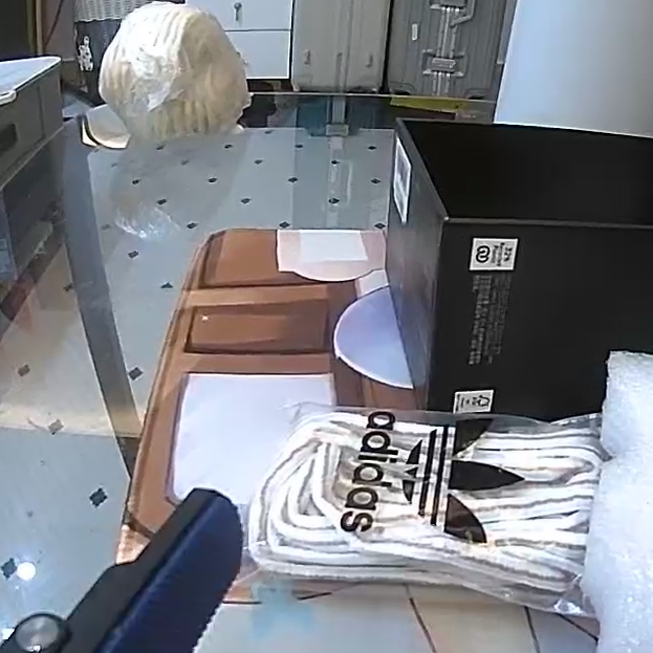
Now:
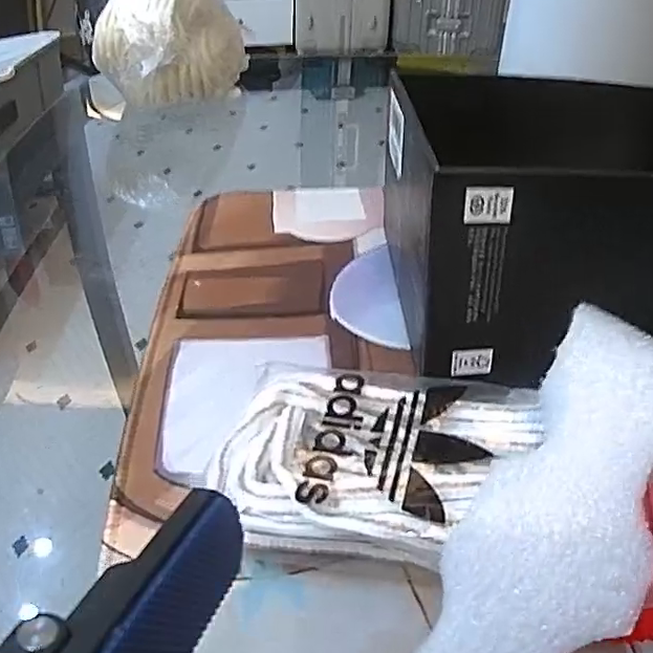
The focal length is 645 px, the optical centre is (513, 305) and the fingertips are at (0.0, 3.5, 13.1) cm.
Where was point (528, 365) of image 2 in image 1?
[533, 403]
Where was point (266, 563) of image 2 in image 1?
[278, 588]
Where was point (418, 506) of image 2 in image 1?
[459, 530]
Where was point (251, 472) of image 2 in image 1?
[293, 505]
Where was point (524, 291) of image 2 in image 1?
[525, 336]
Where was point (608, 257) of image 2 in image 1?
[605, 303]
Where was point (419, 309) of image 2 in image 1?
[424, 350]
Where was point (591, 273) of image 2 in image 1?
[589, 318]
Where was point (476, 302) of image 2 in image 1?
[479, 345]
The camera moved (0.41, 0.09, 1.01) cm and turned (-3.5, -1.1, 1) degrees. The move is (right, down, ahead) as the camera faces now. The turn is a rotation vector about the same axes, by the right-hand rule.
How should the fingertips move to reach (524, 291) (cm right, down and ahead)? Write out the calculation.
Same point in image 1: (525, 336)
Lens distortion: small
Without the rotation = (525, 336) rotated by (3.5, 1.1, -1) degrees = (538, 296)
Disparity in x = 538 − 524 = 14 px
Pixels from centre = 538 − 513 = 25 px
Depth = (focal length × move right − pixels from centre × move ahead) / disparity = (645 × 0.41 − 25 × 1.01) / 14 = (264.45 − 25.25) / 14 = 239.2 / 14 = 17.1 cm
Right of the camera = (x − centre x) × depth / focal length = (524 − 513) × 17.1 / 645 = 0.3 cm
Down from the camera = (y − centre y) × depth / focal length = (291 − 305) × 17.1 / 645 = -0.4 cm
Offset = (right, down, depth) − fingertips = (0.3, -0.4, 17.1) − (0.0, 3.5, 13.1) = (0.3, -3.9, 4.0) cm
Is that point where the fingertips would close? no
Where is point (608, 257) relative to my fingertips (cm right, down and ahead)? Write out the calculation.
Same point in image 1: (605, 303)
Lens distortion: small
Without the rotation = (605, 303) rotated by (3.5, 1.1, -1) degrees = (617, 262)
Disparity in x = 617 − 608 = 9 px, too small to triangulate
Estimated depth ≈ 17.8 cm
Right of the camera = (x − centre x) × depth / focal length = (608 − 513) × 17.8 / 645 = 2.6 cm
Down from the camera = (y − centre y) × depth / focal length = (257 − 305) × 17.8 / 645 = -1.3 cm
Offset = (right, down, depth) − fingertips = (2.6, -1.3, 17.8) − (0.0, 3.5, 13.1) = (2.6, -4.8, 4.7) cm
Is that point where the fingertips would close? no
